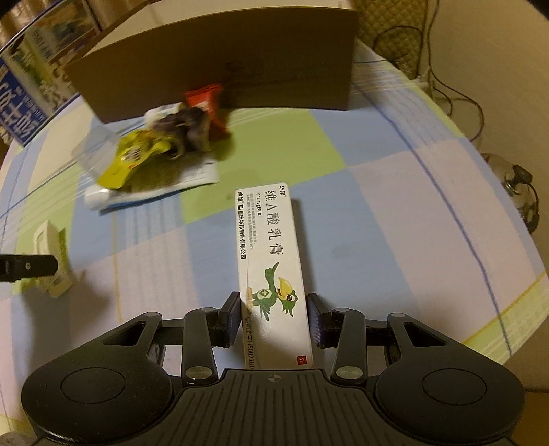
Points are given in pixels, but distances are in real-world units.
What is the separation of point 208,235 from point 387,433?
0.189 meters

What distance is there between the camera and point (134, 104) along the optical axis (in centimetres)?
25.8

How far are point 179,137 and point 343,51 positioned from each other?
0.539 ft

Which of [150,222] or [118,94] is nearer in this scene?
[150,222]

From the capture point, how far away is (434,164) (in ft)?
0.685

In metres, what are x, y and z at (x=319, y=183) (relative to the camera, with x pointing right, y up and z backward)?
(0.039, 0.046, -0.213)

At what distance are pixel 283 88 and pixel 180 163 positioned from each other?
0.422 feet

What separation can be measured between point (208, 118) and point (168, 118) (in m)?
0.039

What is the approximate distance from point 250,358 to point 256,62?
0.797ft

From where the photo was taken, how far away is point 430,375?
0.050m

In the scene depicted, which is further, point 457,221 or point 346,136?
point 346,136

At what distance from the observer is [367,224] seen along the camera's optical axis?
193 millimetres

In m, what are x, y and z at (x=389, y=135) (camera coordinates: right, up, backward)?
(0.117, 0.104, -0.228)

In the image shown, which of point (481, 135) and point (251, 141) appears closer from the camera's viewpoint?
point (251, 141)

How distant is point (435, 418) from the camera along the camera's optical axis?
3.6cm

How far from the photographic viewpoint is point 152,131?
199 millimetres

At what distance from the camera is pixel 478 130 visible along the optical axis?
1.755 feet

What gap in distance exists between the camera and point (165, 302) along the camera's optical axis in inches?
7.27

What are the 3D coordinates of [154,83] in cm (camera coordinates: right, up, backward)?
(-13.6, 17.5, -22.9)

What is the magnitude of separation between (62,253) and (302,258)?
260 millimetres

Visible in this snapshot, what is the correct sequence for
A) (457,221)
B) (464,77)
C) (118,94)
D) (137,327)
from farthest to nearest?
1. (464,77)
2. (118,94)
3. (457,221)
4. (137,327)

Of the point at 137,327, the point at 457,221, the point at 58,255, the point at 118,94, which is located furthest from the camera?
the point at 118,94

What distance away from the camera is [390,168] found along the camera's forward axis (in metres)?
0.211
